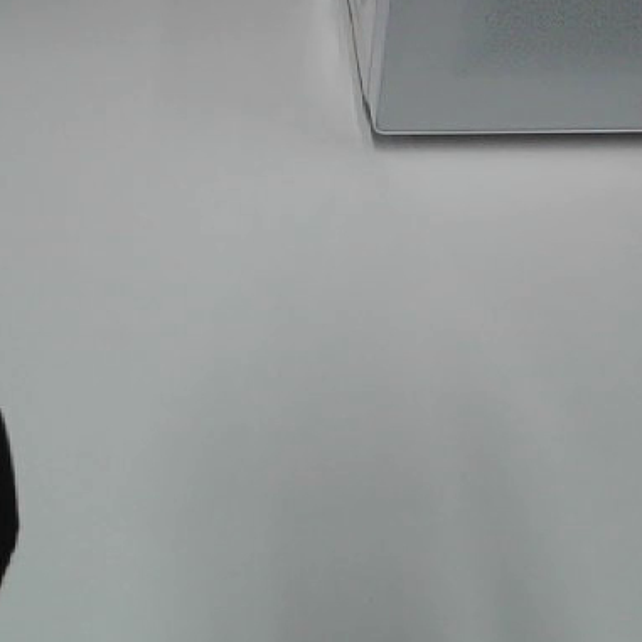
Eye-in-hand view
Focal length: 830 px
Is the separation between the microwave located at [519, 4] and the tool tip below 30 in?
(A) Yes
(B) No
A

